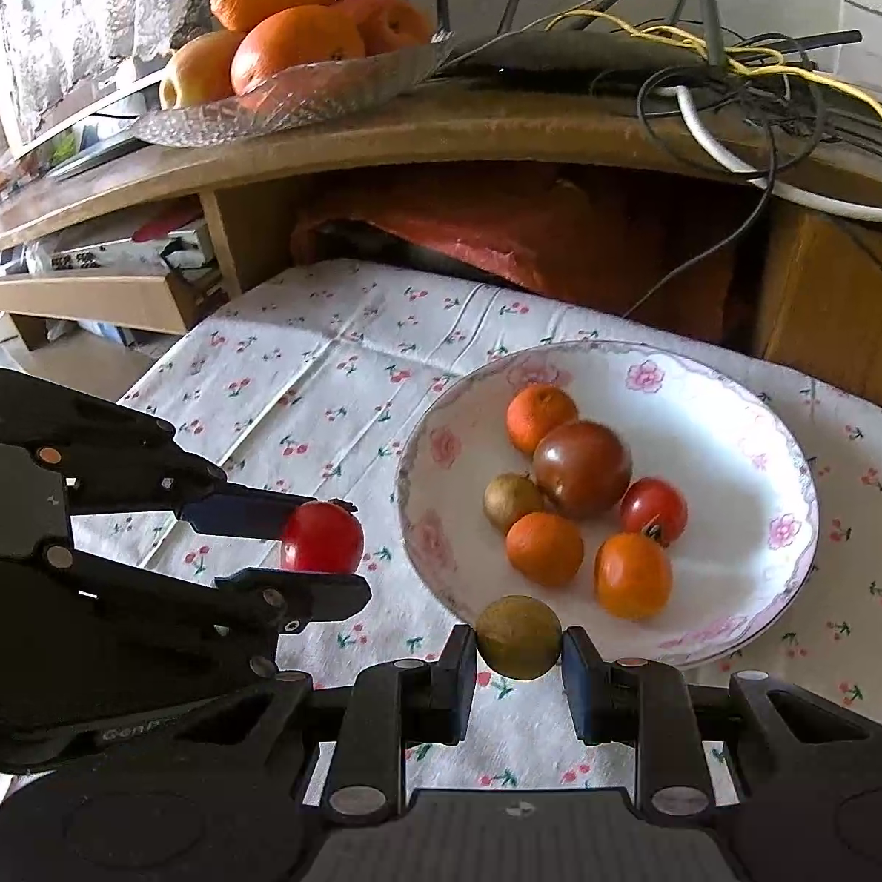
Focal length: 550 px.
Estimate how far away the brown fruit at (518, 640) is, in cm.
14.9
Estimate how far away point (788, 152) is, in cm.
20.8
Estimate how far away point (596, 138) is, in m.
0.229
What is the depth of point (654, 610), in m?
0.198
